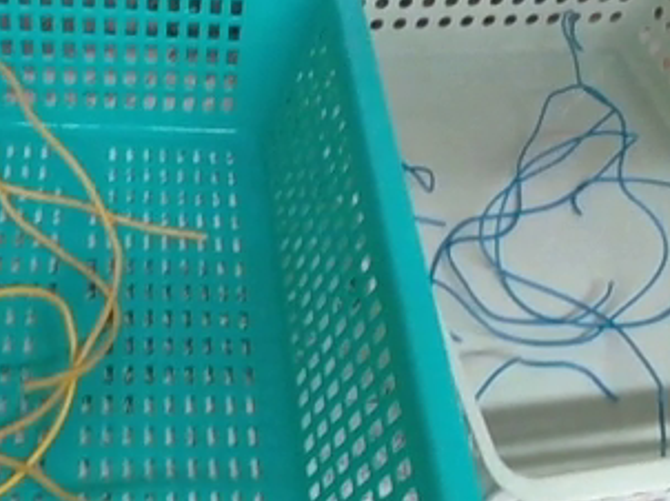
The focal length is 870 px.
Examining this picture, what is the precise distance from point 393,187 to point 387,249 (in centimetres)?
2.9

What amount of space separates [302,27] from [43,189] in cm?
15.5

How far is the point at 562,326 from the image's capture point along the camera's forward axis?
0.445 m

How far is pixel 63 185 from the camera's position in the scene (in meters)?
0.436

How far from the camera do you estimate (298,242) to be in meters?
0.402

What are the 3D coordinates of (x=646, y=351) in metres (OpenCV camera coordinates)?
(0.153, 0.051, 0.447)

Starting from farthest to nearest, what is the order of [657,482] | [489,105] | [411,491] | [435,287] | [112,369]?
[489,105]
[435,287]
[112,369]
[657,482]
[411,491]

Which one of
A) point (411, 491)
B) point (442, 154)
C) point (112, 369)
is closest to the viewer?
point (411, 491)

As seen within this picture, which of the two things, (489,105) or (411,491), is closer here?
(411,491)

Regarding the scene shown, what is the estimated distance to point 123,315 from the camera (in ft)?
1.290

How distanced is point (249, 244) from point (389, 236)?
0.432 feet

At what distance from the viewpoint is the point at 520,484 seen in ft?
0.960

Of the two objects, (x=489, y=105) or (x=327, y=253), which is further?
(x=489, y=105)

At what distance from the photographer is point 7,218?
418mm

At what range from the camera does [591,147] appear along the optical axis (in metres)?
0.534

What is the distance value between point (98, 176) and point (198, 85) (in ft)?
0.238

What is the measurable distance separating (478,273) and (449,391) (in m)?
0.180

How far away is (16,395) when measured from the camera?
1.169 feet

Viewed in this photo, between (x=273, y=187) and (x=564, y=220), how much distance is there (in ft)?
0.539

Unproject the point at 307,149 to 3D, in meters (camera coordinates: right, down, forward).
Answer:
(-0.014, -0.047, 0.412)

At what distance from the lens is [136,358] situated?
15.02 inches

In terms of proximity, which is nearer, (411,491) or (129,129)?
(411,491)

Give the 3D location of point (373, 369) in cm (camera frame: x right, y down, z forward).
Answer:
(1.3, 4.3, 31.3)
